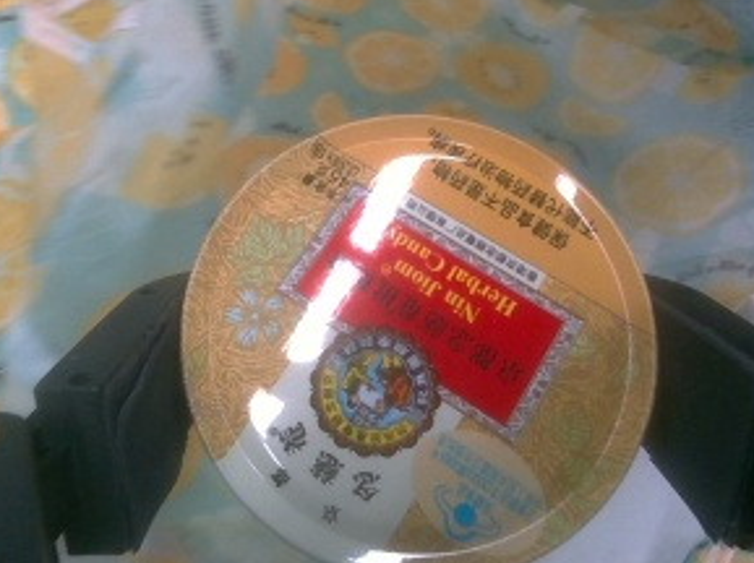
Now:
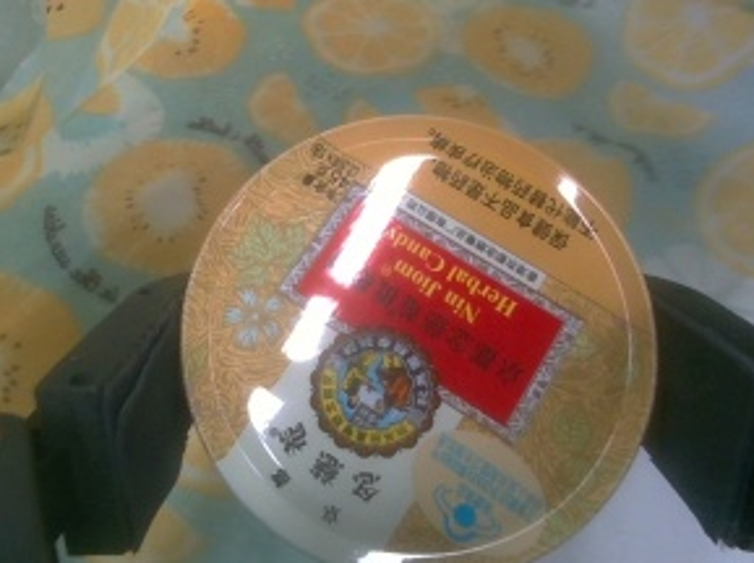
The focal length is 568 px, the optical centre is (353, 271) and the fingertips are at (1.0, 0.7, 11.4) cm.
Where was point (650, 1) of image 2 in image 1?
[587, 41]
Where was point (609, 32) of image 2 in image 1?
[560, 62]
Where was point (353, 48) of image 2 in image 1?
[379, 74]
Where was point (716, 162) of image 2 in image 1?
[627, 154]
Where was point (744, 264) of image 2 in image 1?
[641, 220]
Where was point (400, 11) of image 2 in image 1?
[412, 47]
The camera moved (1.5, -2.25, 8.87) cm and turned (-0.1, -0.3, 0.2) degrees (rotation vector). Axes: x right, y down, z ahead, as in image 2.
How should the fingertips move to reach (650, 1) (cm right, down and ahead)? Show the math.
Same point in image 1: (587, 41)
Lens distortion: small
Corrected for the turn = (587, 41) rotated by (0.1, 0.3, -0.2) degrees = (590, 39)
Shift in x = 590 - 650 = -60 px
Pixels from centre = 590 - 353 = 237 px
Depth = (focal length · move right - pixels from centre · move ahead) / shift = (568 · 1.5 - 237 · 8.87) / (-60) = (852 - 2102.19) / (-60) = -1250.19 / (-60) = 20.8 cm
Right of the camera ≈ 11.0 cm
Down from the camera ≈ -10.0 cm
From the fingertips = (right, down, depth) - fingertips = (11.0, -10.0, 20.8) - (1.0, 0.7, 11.4) = (10.0, -10.7, 9.4) cm
Between the fingers? no
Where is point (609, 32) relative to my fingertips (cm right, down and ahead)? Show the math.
Same point in image 1: (560, 62)
Lens distortion: small
Corrected for the turn = (560, 62) rotated by (0.1, 0.3, -0.2) degrees = (563, 60)
Shift in x = 563 - 609 = -46 px
Pixels from centre = 563 - 353 = 210 px
Depth = (focal length · move right - pixels from centre · move ahead) / shift = (568 · 1.5 - 210 · 8.87) / (-46) = (852 - 1862.7) / (-46) = -1010.7 / (-46) = 22.0 cm
Right of the camera ≈ 10.0 cm
Down from the camera ≈ -9.4 cm
From the fingertips = (right, down, depth) - fingertips = (10.0, -9.4, 22.0) - (1.0, 0.7, 11.4) = (9.0, -10.1, 10.6) cm
Between the fingers? no
